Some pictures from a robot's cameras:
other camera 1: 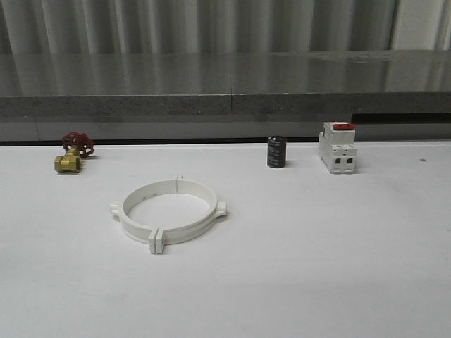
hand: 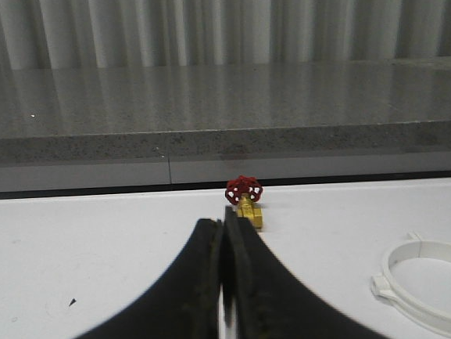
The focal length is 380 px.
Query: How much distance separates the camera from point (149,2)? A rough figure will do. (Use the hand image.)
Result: 98 cm
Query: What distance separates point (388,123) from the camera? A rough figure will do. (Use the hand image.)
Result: 55 cm
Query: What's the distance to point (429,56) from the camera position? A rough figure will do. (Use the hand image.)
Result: 110 cm
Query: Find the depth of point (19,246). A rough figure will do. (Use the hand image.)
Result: 47 cm
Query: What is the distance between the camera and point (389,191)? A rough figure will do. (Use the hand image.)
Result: 57 cm
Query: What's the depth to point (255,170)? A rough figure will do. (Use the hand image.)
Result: 60 cm
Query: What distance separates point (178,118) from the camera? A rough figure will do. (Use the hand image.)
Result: 61 cm
